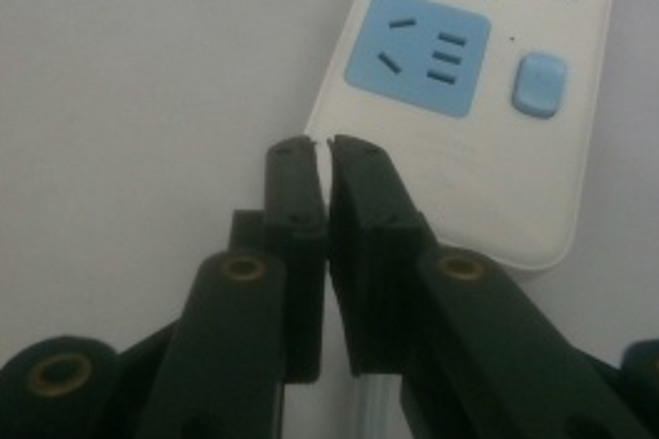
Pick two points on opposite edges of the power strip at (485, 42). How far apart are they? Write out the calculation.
Real span ≈ 6.9 cm
Edge pixels: (348, 19), (599, 61)
Span in pixels = sqrt((599 - 348)^2 + (61 - 19)^2) = 254 px
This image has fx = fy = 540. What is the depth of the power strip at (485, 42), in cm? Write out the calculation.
Depth = focal length * real span / span in pixels = 540 * 6.9 / 254 = 14.7 cm
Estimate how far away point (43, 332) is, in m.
0.152
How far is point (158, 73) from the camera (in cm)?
18.3
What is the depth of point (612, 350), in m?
0.146
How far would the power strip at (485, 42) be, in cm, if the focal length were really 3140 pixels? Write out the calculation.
Depth = focal length * real span / span in pixels = 3140 * 6.9 / 254 = 85.3 cm
